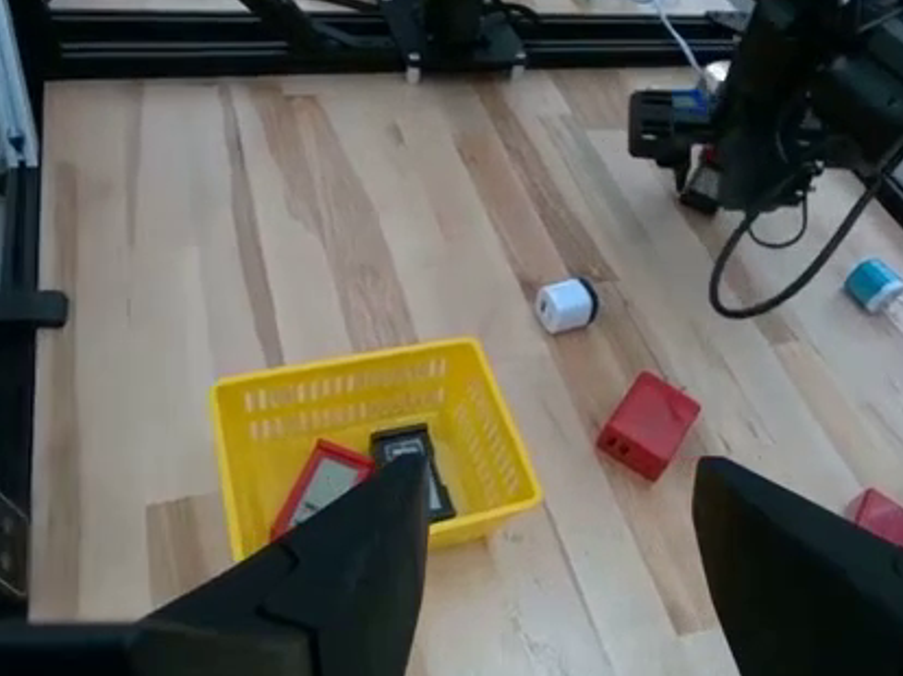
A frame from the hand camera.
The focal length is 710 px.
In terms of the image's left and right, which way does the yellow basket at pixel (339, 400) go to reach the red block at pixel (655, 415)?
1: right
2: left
1
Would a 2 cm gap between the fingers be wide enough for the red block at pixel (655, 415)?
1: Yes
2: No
2
